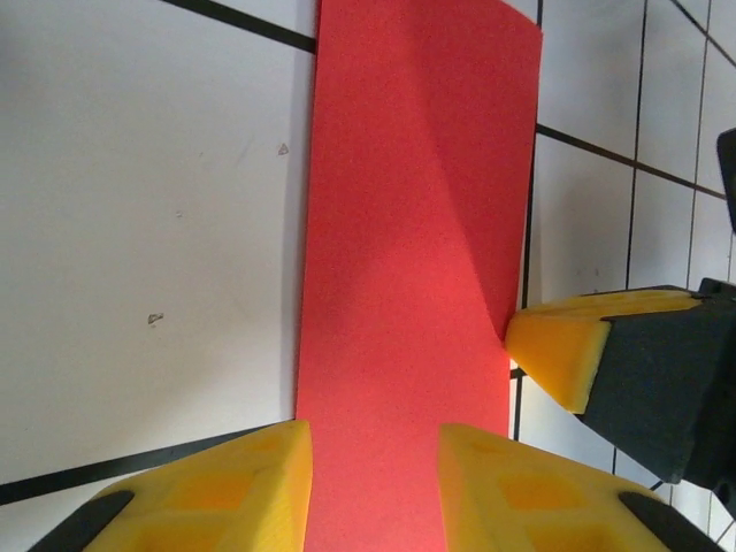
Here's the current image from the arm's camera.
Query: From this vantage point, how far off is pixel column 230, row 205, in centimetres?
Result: About 10.7 centimetres
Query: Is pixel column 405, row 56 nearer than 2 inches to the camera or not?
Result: No
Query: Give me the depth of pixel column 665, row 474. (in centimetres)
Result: About 14.3 centimetres
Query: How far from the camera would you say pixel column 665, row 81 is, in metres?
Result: About 0.262 metres
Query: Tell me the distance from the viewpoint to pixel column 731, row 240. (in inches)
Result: About 14.6 inches
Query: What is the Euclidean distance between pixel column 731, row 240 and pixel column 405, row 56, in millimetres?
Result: About 376 millimetres
